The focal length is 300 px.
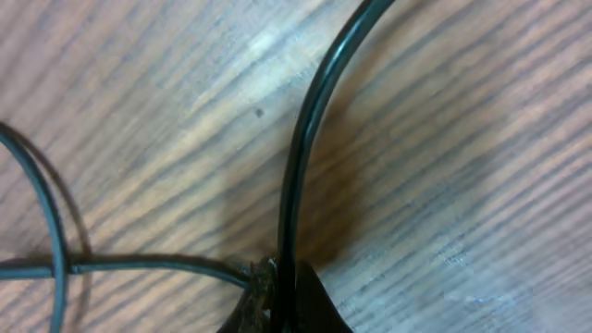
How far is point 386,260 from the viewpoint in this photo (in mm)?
102

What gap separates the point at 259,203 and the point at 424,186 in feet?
0.180

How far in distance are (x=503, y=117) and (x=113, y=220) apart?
0.138 metres

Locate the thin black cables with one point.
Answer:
[294,158]

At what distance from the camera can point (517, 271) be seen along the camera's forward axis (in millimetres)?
97

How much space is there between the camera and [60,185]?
4.41 inches

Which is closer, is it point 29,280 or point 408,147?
point 408,147

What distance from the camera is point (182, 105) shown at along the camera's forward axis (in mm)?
102

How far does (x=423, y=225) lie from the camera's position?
0.322ft

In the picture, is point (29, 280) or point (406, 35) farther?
point (29, 280)

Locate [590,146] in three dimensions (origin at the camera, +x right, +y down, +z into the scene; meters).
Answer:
(0.089, -0.005, 0.089)

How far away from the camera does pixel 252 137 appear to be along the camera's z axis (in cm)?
10.1

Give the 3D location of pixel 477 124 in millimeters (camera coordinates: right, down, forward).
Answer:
(57, -12, 92)

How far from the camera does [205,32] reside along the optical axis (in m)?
0.097

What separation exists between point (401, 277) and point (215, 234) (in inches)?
2.63

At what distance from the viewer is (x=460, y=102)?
91 millimetres

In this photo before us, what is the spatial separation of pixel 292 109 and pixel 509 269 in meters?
0.088
